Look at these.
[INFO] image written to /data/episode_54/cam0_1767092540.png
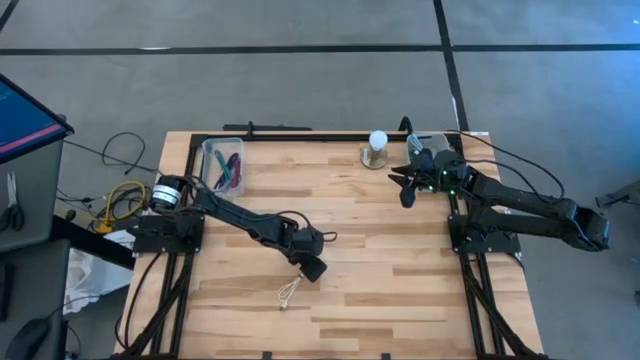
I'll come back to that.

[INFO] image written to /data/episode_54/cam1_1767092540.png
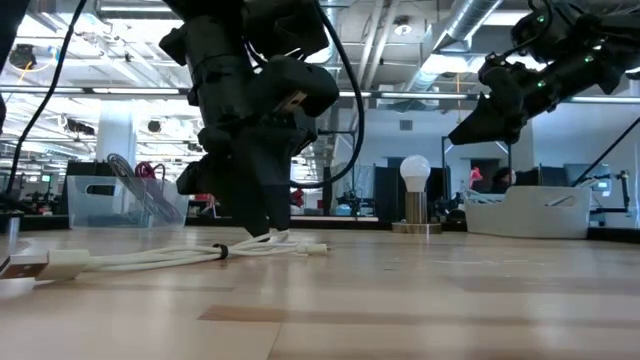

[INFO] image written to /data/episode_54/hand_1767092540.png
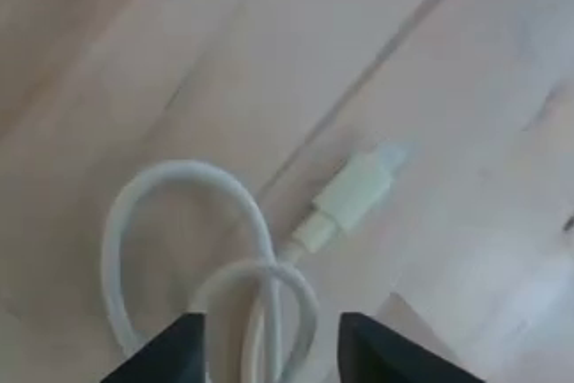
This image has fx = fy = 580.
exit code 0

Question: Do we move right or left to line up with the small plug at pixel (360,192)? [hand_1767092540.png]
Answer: right

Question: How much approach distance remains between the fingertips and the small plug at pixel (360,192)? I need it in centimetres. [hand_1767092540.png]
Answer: 2.7 centimetres ahead.

